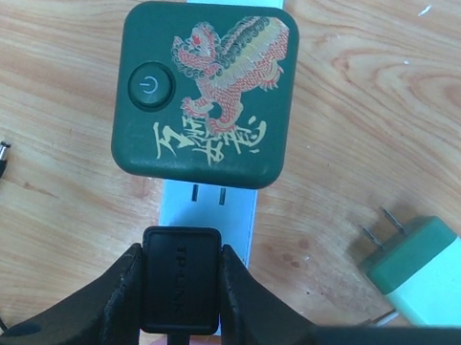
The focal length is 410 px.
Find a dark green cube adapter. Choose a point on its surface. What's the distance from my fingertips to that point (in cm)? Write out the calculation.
Where the fingertips would meet: pixel (182, 256), depth ≈ 14.9 cm
Dark green cube adapter: pixel (207, 70), depth ≈ 12.7 cm
Forward = object depth - fingertip depth = 12.7 - 14.9 = -2.2 cm
Right of the fingertips ≈ 0.8 cm
Down from the fingertips ≈ -6.0 cm
Total distance = √(forward² + right² + down²) = √((-2.2)² + 0.8² + (-6.0)²) = 6.4 cm
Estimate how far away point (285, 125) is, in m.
0.126
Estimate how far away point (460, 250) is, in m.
0.176
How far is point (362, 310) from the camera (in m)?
0.209
